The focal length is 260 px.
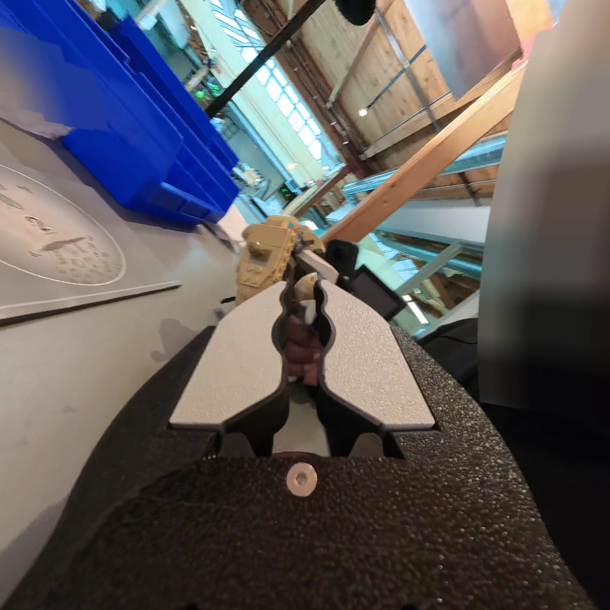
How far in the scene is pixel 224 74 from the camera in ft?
15.834

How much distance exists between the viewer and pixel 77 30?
0.799 ft

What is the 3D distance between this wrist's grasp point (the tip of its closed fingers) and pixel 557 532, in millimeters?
257

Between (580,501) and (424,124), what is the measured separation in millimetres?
4360

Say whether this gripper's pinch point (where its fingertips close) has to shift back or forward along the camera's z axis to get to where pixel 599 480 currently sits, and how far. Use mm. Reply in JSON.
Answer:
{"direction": "forward", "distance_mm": 50}

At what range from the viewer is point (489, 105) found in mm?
1597

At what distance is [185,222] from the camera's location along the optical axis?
0.416 m

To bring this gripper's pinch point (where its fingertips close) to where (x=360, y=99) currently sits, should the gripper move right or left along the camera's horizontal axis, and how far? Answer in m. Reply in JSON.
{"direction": "right", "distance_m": 0.992}

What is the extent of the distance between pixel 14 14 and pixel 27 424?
1.298 ft

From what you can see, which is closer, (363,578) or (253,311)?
(363,578)

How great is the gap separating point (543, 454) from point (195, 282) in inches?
14.99

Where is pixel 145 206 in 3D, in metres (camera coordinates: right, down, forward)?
(-0.192, -0.118, 0.307)

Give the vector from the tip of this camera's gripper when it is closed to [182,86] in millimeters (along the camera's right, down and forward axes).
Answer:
(-266, -466, 416)

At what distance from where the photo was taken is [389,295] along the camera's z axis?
0.970m

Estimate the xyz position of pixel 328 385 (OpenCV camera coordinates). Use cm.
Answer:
(0.7, 2.3, 7.2)

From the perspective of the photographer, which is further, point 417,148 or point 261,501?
point 417,148

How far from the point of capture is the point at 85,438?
0.374ft

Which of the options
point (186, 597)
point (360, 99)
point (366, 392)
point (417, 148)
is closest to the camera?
point (186, 597)

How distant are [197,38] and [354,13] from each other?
5.353 m

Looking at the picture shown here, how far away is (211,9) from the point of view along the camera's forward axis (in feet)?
14.664

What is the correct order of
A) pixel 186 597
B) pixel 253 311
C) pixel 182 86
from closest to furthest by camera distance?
1. pixel 186 597
2. pixel 253 311
3. pixel 182 86

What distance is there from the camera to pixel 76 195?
0.226 m

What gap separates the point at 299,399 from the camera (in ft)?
1.046

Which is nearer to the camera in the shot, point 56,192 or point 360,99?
point 56,192

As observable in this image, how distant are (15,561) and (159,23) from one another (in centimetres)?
740.9

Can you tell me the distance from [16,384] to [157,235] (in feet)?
0.794

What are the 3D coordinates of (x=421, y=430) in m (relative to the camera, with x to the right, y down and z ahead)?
(0.028, 0.030, 0.062)
